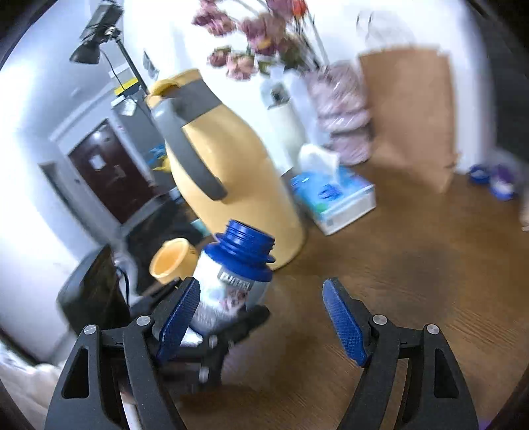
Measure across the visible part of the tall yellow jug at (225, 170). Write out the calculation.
Physical size: about 12.1 cm
Edge pixels: (181, 193), (266, 150)
Size in the image = sqrt((266 - 181)^2 + (193 - 150)^2) = 95 px
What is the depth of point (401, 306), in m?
0.186
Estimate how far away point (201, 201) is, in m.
0.243
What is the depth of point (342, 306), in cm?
8.5
